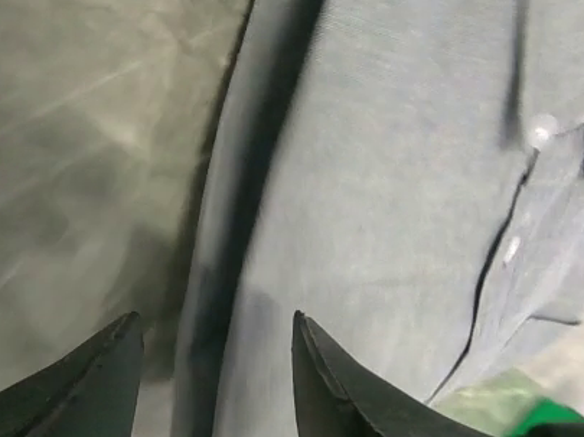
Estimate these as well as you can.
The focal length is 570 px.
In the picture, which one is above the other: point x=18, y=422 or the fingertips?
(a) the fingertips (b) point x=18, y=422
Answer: a
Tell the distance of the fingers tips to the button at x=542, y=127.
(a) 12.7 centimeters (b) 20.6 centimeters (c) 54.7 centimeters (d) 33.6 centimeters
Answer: a
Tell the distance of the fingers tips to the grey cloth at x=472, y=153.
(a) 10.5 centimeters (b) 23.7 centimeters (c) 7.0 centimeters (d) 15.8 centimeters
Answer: a
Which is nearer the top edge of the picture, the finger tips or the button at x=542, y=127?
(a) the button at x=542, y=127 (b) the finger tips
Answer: a
